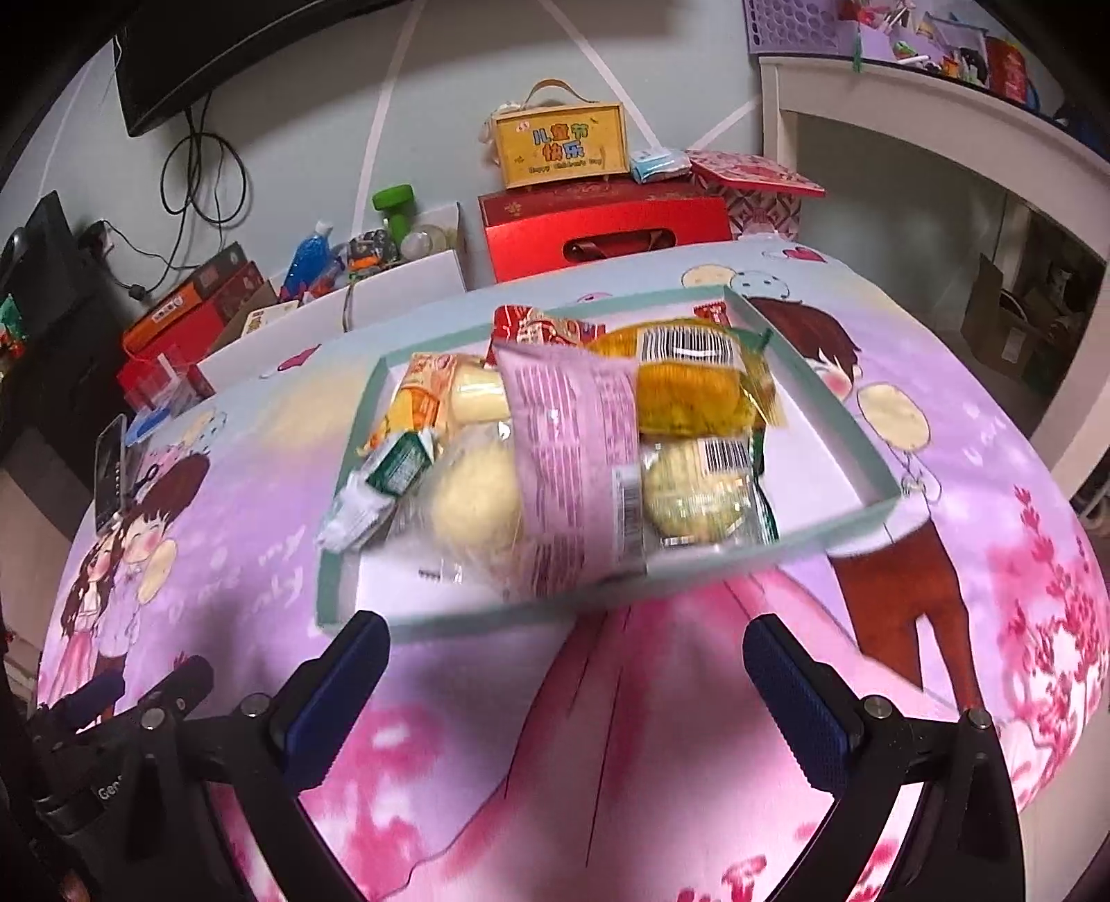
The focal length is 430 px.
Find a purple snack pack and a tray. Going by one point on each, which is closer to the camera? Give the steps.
Purple snack pack: pixel (572, 399), depth ≈ 14.9 cm
Tray: pixel (830, 490), depth ≈ 20.1 cm
Depths: 14.9 < 20.1
Closer to the camera: purple snack pack
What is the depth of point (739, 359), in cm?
17.6
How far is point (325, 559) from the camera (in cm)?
19.8
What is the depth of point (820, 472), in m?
0.21
